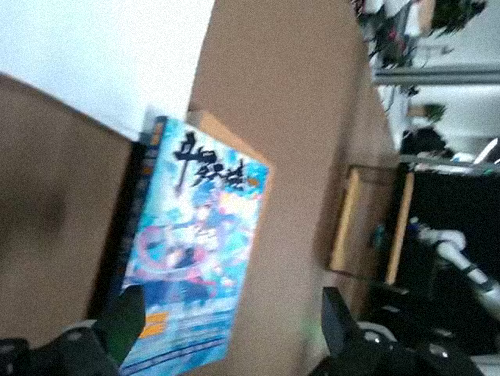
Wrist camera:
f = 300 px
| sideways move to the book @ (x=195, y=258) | 4.3 centimetres left |
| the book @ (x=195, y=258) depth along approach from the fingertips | 10.9 centimetres |
